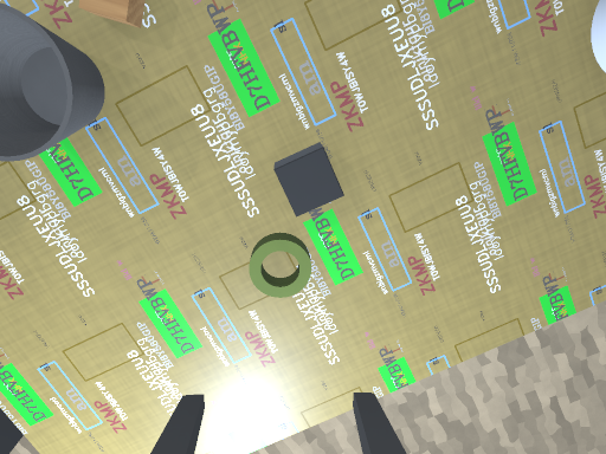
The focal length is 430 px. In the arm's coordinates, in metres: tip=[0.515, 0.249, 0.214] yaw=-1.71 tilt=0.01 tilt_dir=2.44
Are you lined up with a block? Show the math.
Block: at (308, 179)
Spot straight below the gripper: (283, 190)
Gap right in the image ≈ 0.019 m
Gap up in the image ≈ 0.017 m
Image right, in the arm's axes = (cos(yaw), sin(yaw)) = (cos(-1.71), sin(-1.71)) = (-0.139, -0.990)
Image up, in the arm's axes = (-sin(yaw), cos(yaw)) = (0.990, -0.139)
Move = gap right × image right + gap up × image up = 0.019 × (-0.139, -0.990) + 0.017 × (0.990, -0.139) = (0.014, -0.021) m
Target = tip + move = (0.515, 0.249) + (0.014, -0.021) = (0.529, 0.228) m
Length of the move = √(0.014² + (-0.021)²) = 0.025 m
Lined up (within 0.02 m)? 0.025 ≥ 0.02, so no
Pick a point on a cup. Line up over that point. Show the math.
Cup: at (42, 88)
Spot straight below the gripper: (283, 190)
Gap right in the image ≈ -0.179 m
Gap up in the image ≈ 0.077 m
Image right, in the arm's axes = (cos(yaw), sin(yaw)) = (cos(-1.71), sin(-1.71)) = (-0.139, -0.990)
Image up, in the arm's axes = (-sin(yaw), cos(yaw)) = (0.990, -0.139)
Move = gap right × image right + gap up × image up = -0.179 × (-0.139, -0.990) + 0.077 × (0.990, -0.139) = (0.101, 0.167) m
Target = tip + move = (0.515, 0.249) + (0.101, 0.167) = (0.616, 0.416) m
Length of the move = √(0.101² + 0.167²) = 0.195 m
Lined up before the move (within 0.02 m)? 0.195 ≥ 0.02, so no
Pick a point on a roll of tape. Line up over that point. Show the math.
Roll of tape: at (279, 283)
Spot straight below the gripper: (283, 190)
Gap right in the image ≈ -0.002 m
Gap up in the image ≈ -0.078 m
Image right, in the arm's axes = (cos(yaw), sin(yaw)) = (cos(-1.71), sin(-1.71)) = (-0.139, -0.990)
Image up, in the arm's axes = (-sin(yaw), cos(yaw)) = (0.990, -0.139)
Move = gap right × image right + gap up × image up = -0.002 × (-0.139, -0.990) + (-0.078) × (0.990, -0.139) = (-0.077, 0.013) m
Target = tip + move = (0.515, 0.249) + (-0.077, 0.013) = (0.438, 0.262) m
Length of the move = √((-0.077)² + 0.013²) = 0.078 m
Lined up before the move (within 0.02 m)? 0.078 ≥ 0.02, so no
